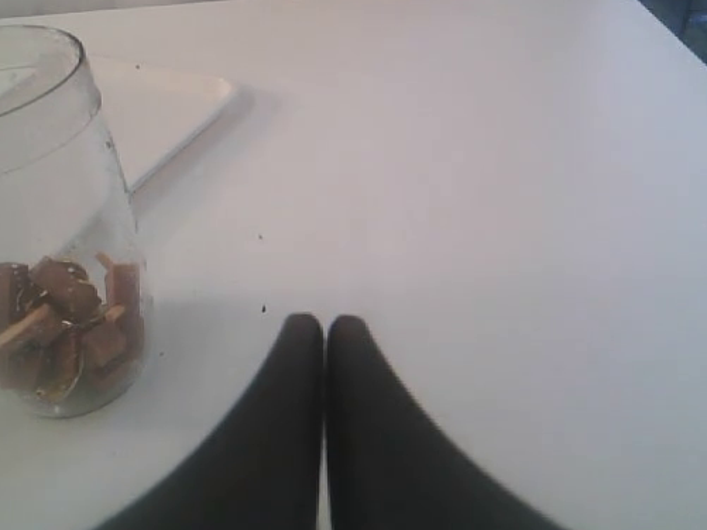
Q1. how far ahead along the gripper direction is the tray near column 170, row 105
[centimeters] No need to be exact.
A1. Approx. 43 centimeters.

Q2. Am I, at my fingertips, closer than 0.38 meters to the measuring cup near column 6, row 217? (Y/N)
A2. Y.

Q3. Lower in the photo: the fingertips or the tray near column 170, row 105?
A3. The fingertips.

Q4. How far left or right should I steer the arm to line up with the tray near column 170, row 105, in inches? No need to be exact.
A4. 4 inches to the left.

